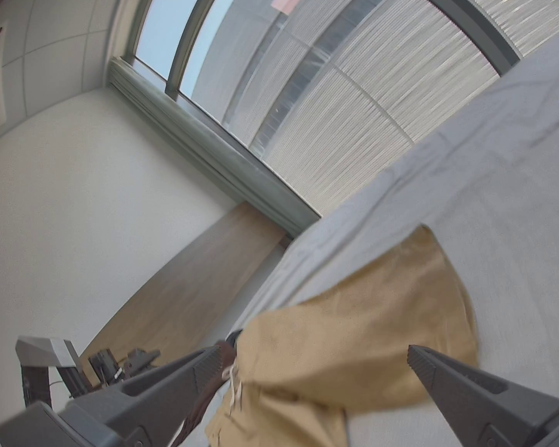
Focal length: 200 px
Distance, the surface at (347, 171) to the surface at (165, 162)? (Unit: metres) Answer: The distance is about 1.311 metres.
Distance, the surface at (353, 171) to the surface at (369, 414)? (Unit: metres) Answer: The distance is about 1.178 metres.
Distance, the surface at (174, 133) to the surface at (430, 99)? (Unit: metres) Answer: The distance is about 1.649 metres.
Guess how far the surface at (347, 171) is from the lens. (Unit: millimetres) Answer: Its depth is about 1146 millimetres.
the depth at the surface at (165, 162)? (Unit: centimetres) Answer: I'd say 142.6 centimetres.
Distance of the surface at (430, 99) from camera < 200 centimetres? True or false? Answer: true
